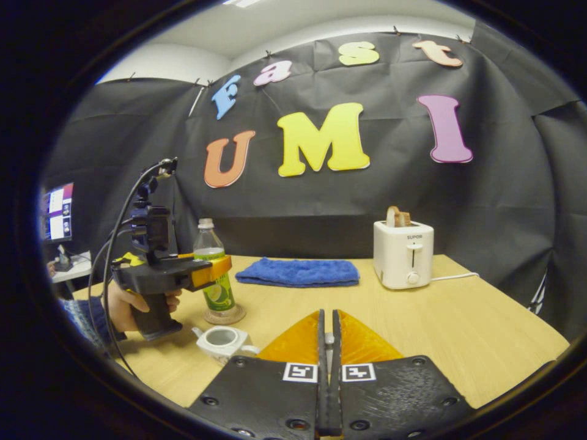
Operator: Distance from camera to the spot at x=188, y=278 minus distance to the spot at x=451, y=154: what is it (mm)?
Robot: around -175 millimeters
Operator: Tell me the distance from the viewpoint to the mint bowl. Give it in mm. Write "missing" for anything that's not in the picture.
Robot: missing
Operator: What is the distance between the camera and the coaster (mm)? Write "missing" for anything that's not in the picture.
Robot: around 335 millimeters
